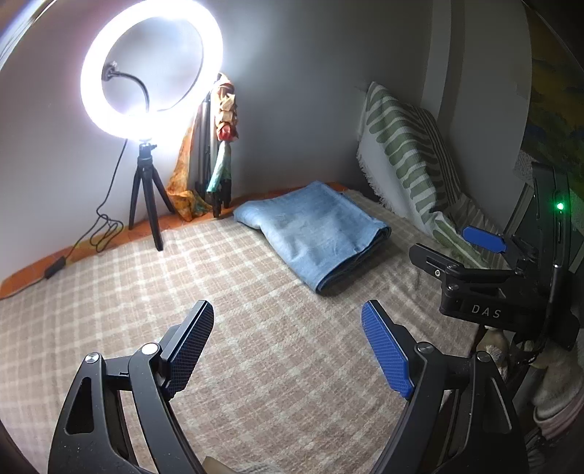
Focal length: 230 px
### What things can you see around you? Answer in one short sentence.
I can see a ring light on a small tripod, a folded piece of blue fabric on a checked cloth, a striped fabric item, a black robot arm or gripper at the right, and my own gripper's fingers.

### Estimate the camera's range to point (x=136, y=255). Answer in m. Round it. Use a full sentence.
The camera sees point (x=136, y=255) at a depth of 0.32 metres.

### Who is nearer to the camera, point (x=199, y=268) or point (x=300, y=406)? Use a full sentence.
Comparing point (x=199, y=268) with point (x=300, y=406), the nearer to the camera is point (x=300, y=406).

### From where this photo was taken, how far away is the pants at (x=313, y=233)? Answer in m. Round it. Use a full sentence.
The distance between the lens and the pants at (x=313, y=233) is 0.41 metres.

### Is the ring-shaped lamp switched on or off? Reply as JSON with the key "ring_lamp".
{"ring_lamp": "on"}

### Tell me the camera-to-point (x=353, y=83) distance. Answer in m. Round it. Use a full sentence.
The distance between the lens and point (x=353, y=83) is 0.54 metres.

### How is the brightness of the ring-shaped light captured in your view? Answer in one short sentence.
The ring is so bright that it looks overexposed and pure white.

